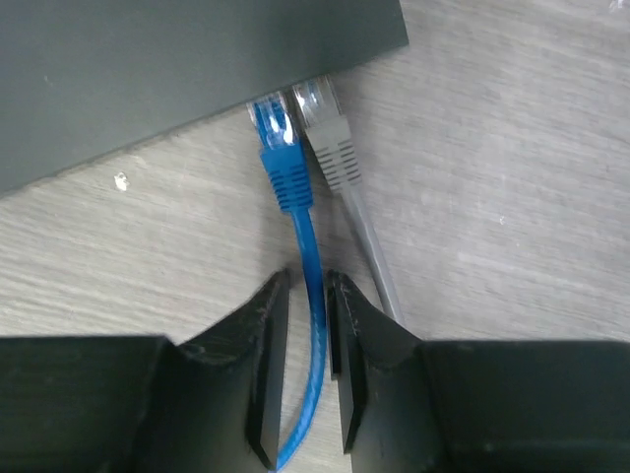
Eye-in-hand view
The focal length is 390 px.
When you look at this picture and think about how far things are from the camera, which would you say is nearer, pixel 610,220 or pixel 288,371?
pixel 610,220
Between pixel 577,259 and pixel 612,72, which is nearer the lens?
pixel 612,72
Estimate the distance between the camera and pixel 250,158. (in centimeters) No need to be exact. Spell it out.
fourteen centimetres
Could you estimate how far pixel 522,103 is from the camera? (in centimeters) No need to be exact. Spell it out.
thirteen centimetres
Find the distance between pixel 612,72 and pixel 288,371. (in centimeters) No need to be exact. Spell it out.
sixteen centimetres
